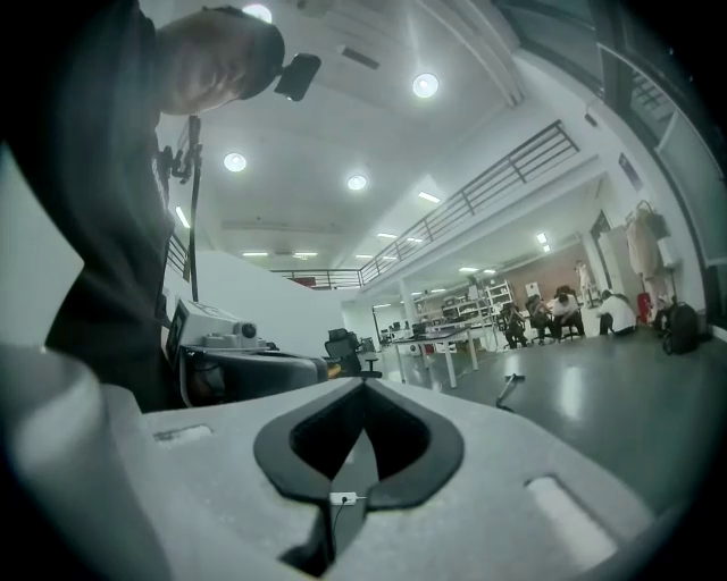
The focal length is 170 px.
Q: Along the viewing direction, how far away is the spot at (477, 240)? Reply in plain English.
A: The spot at (477, 240) has a depth from the camera of 10.5 feet.
Q: What's the distance to the spot at (482, 395) from the camera position? Reply in plain English.
A: The depth of the spot at (482, 395) is 5.4 feet.
Q: hey which is further back, the spot at (450, 238) or the spot at (500, 369)
Reply in plain English.
A: Of the pair the spot at (450, 238) and the spot at (500, 369), the one farther out is the spot at (450, 238).
Q: What's the range from the camera to the spot at (352, 362)? Reply in plain English.
A: Measured from the camera, the spot at (352, 362) is 8.1 feet away.
Q: what depth is the spot at (344, 365) at
Reply in plain English.
A: The distance from the camera to the spot at (344, 365) comes out to 7.8 feet.
